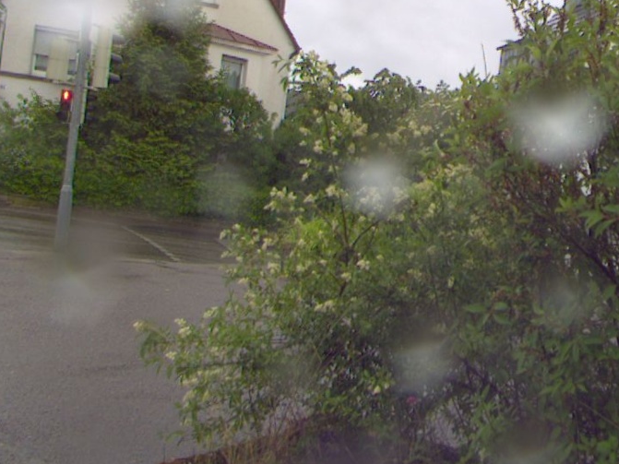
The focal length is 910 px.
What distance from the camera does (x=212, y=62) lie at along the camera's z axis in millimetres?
27752

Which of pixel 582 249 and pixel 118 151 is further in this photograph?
pixel 118 151

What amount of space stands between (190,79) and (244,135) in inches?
81.7

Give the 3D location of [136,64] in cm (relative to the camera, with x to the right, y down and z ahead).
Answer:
(-451, -434, 2530)

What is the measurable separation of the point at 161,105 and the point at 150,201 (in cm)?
251

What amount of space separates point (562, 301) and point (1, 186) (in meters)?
24.0

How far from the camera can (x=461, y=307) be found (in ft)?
10.2

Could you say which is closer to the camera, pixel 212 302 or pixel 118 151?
pixel 212 302

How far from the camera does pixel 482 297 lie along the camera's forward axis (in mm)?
2719

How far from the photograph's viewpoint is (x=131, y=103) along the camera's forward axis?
2562 cm

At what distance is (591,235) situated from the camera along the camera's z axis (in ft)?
7.07

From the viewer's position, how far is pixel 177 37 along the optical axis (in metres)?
25.9

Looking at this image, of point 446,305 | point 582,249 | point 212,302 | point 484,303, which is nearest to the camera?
point 582,249

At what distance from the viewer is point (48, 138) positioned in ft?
83.8

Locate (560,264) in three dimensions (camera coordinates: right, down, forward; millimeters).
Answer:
(711, 90, 2504)

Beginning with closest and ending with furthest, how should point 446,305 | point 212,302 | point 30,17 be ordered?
point 446,305, point 212,302, point 30,17

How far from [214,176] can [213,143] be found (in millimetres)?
905

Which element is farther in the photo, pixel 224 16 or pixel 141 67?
pixel 224 16

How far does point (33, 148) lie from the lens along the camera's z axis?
25192 mm

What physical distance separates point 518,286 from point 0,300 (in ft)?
21.2

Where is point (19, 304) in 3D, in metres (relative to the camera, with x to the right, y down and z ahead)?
(-2.37, 0.58, 8.14)

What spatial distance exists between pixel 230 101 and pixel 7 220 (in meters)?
7.71

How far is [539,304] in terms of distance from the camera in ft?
7.98
